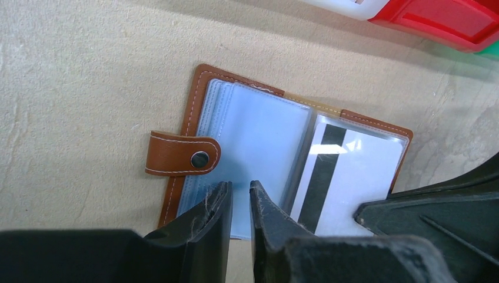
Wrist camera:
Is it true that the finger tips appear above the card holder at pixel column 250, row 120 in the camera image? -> no
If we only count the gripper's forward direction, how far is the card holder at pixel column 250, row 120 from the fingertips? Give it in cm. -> 2.8
